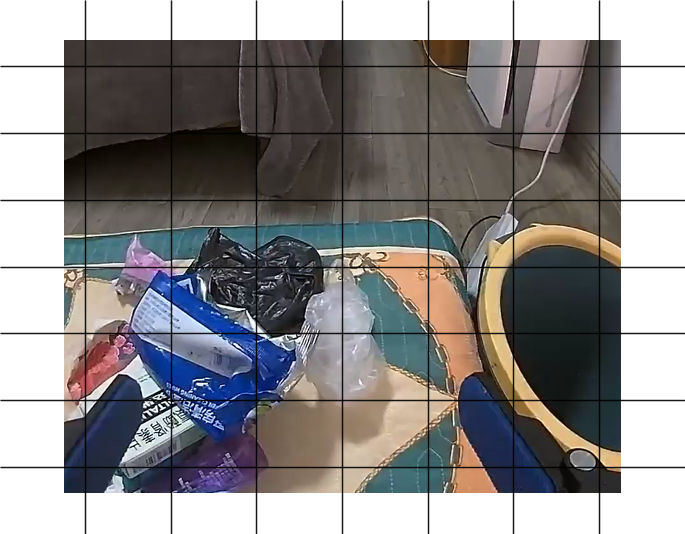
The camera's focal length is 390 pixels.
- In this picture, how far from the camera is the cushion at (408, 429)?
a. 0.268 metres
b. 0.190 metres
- a.
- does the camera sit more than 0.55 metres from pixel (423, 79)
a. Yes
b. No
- a.
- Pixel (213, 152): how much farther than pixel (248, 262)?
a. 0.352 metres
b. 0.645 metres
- b.
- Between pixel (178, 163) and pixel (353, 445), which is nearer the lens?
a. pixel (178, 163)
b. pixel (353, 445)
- b.
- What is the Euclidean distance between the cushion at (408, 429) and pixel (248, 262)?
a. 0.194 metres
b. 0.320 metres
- a.
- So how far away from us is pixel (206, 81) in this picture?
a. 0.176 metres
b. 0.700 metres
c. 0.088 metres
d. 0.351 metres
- b.
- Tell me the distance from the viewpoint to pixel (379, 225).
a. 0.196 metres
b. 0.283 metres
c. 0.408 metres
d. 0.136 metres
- c.
